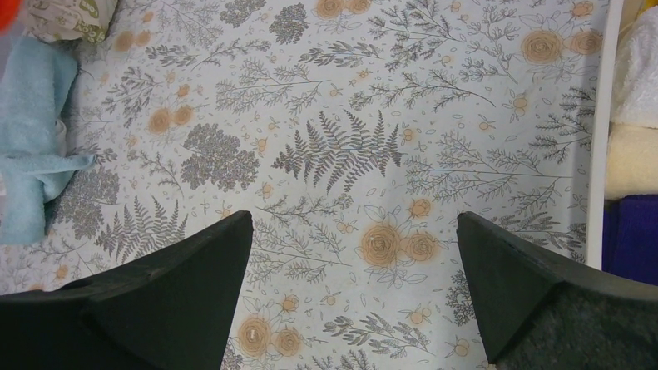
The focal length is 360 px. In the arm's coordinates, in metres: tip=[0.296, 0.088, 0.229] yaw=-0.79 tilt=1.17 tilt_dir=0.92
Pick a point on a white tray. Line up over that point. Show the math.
White tray: pixel (618, 12)
Spot straight below the gripper: (426, 250)
Gap right in the image ≈ 0.167 m
Gap up in the image ≈ 0.173 m
Image right, in the arm's axes = (cos(yaw), sin(yaw)) = (cos(-0.79), sin(-0.79)) = (0.704, -0.710)
Image up, in the arm's axes = (-sin(yaw), cos(yaw)) = (0.710, 0.704)
Move = gap right × image right + gap up × image up = 0.167 × (0.704, -0.710) + 0.173 × (0.710, 0.704) = (0.240, 0.003) m
New position = tip + move = (0.296, 0.088) + (0.240, 0.003) = (0.536, 0.091) m
Distance to move = √(0.240² + 0.003²) = 0.240 m
Already lined up (within 0.02 m)? 0.240 ≥ 0.02, so no
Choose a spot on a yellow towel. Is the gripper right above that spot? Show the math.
Yellow towel: pixel (655, 157)
Spot straight below the gripper: (426, 250)
Gap right in the image ≈ 0.180 m
Gap up in the image ≈ 0.061 m
Image right, in the arm's axes = (cos(yaw), sin(yaw)) = (cos(-0.79), sin(-0.79)) = (0.704, -0.710)
Image up, in the arm's axes = (-sin(yaw), cos(yaw)) = (0.710, 0.704)
Move = gap right × image right + gap up × image up = 0.180 × (0.704, -0.710) + 0.061 × (0.710, 0.704) = (0.170, -0.085) m
New position = tip + move = (0.296, 0.088) + (0.170, -0.085) = (0.466, 0.003) m
Distance to move = √(0.170² + (-0.085)²) = 0.190 m
Lined up (within 0.02 m)? 0.190 ≥ 0.02, so no
